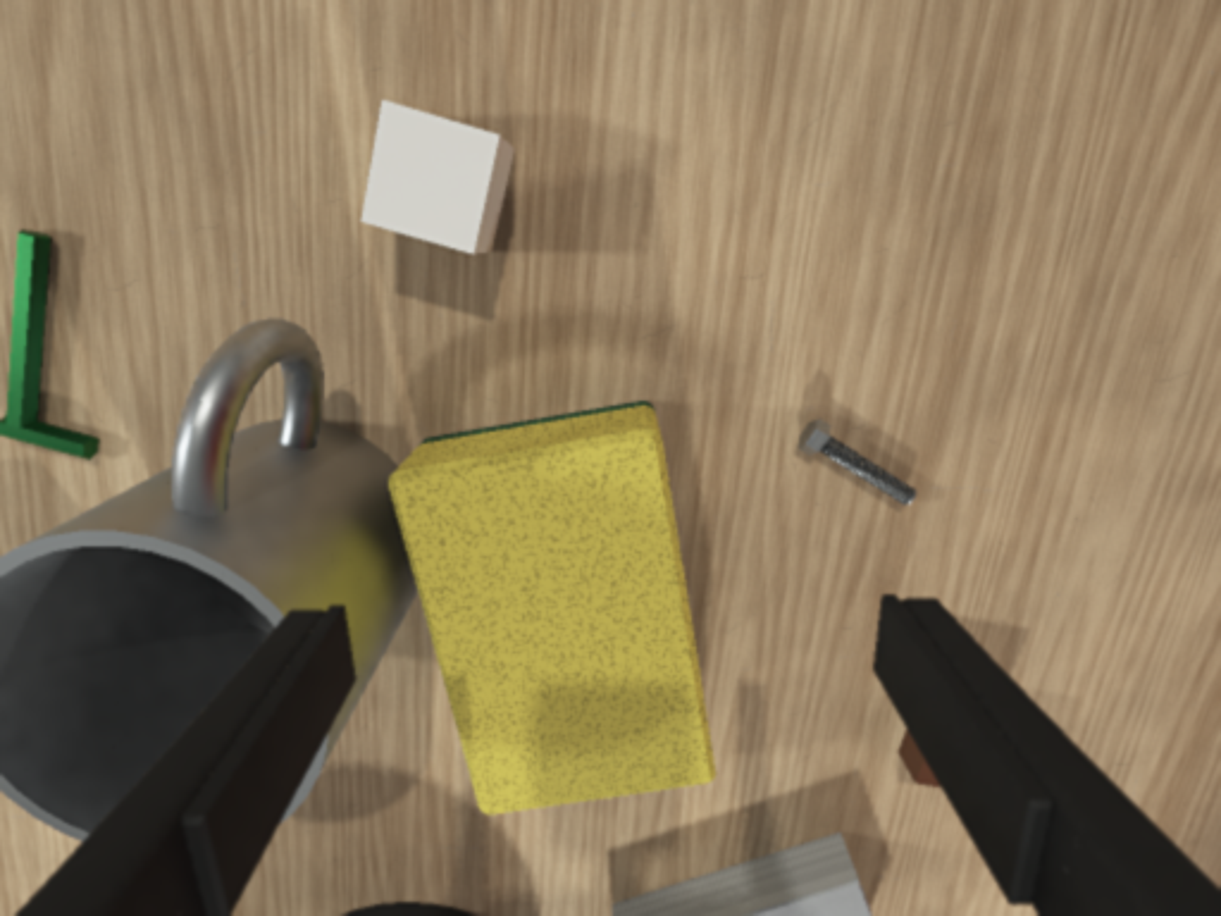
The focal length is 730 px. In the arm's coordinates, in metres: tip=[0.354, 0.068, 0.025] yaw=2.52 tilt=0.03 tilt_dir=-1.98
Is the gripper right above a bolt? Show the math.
Bolt: at (852, 461)
Going straight down, the gripper lands at: (612, 465)
Gap right in the picture ≈ 0.070 m
Gap up in the picture ≈ -0.009 m
Picture right, in the arm's axes = (cos(yaw), sin(yaw)) = (cos(2.52), sin(2.52)) = (-0.813, 0.582)
Picture up, in the arm's axes = (-sin(yaw), cos(yaw)) = (-0.582, -0.813)
Move = gap right × picture right + gap up × picture up = 0.070 × (-0.813, 0.582) + (-0.009) × (-0.582, -0.813) = (-0.052, 0.048) m
New position = tip + move = (0.354, 0.068) + (-0.052, 0.048) = (0.302, 0.116) m
Length of the move = √((-0.052)² + 0.048²) = 0.071 m
Lined up (within 0.02 m)? 0.071 ≥ 0.02, so no
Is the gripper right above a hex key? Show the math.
Hex key: at (32, 354)
Going straight down, the gripper lands at: (612, 465)
Gap right in the picture ≈ -0.164 m
Gap up in the picture ≈ 0.026 m
Picture right, in the arm's axes = (cos(yaw), sin(yaw)) = (cos(2.52), sin(2.52)) = (-0.813, 0.582)
Picture up, in the arm's axes = (-sin(yaw), cos(yaw)) = (-0.582, -0.813)
Move = gap right × picture right + gap up × picture up = -0.164 × (-0.813, 0.582) + 0.026 × (-0.582, -0.813) = (0.118, -0.117) m
New position = tip + move = (0.354, 0.068) + (0.118, -0.117) = (0.472, -0.049) m
Length of the move = √(0.118² + (-0.117)²) = 0.166 m
Lined up (within 0.02 m)? 0.166 ≥ 0.02, so no
